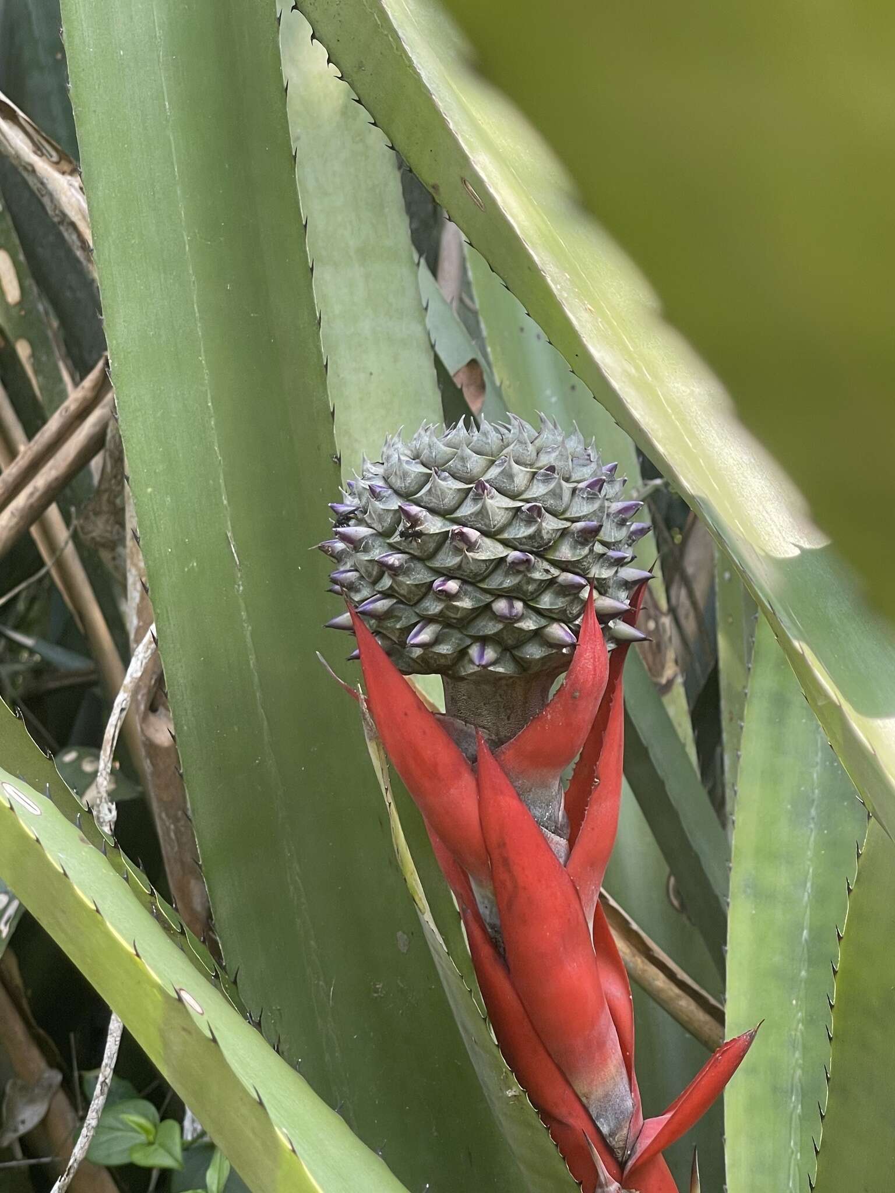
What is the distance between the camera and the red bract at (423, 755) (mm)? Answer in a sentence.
The depth is 432 millimetres.

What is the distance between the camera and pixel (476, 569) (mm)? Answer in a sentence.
The depth is 432 millimetres.

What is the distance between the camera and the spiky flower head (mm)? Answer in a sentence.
The depth is 431 millimetres.

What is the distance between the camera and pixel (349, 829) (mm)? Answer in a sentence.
The depth is 539 millimetres.

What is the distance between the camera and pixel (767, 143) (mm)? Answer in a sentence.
The depth is 297 millimetres.

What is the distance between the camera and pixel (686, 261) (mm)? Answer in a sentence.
The depth is 306 millimetres.

